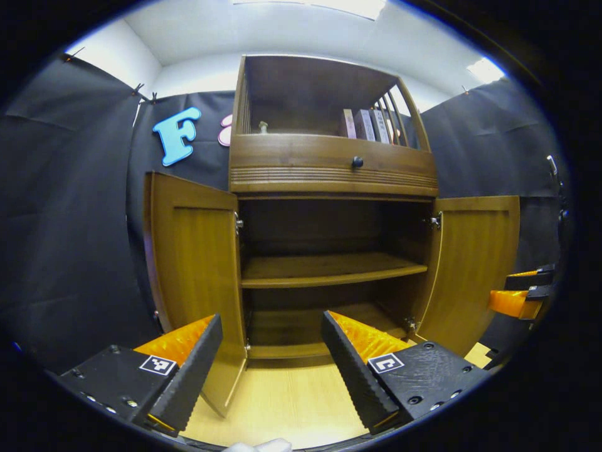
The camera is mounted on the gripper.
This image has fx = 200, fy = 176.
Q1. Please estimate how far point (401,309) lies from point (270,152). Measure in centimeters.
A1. 75.4

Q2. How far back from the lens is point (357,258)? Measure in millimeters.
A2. 661

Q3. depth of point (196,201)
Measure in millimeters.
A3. 221

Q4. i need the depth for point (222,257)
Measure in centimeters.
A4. 32.5

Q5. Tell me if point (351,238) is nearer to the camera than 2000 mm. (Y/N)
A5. Y

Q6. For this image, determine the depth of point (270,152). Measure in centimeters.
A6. 41.9

